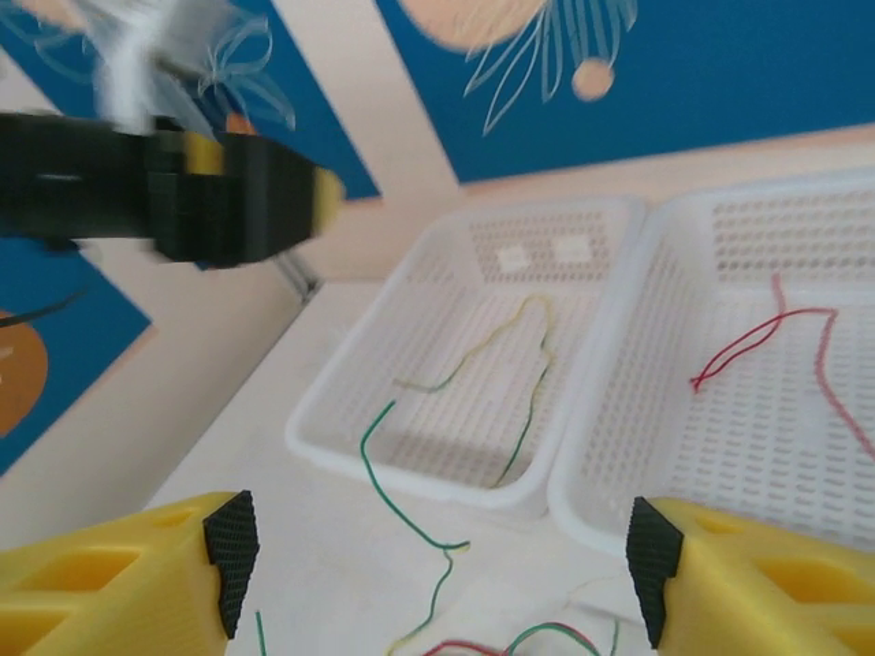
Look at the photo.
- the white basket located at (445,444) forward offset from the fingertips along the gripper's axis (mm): 357
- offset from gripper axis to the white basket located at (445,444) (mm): right by 5 / down by 272
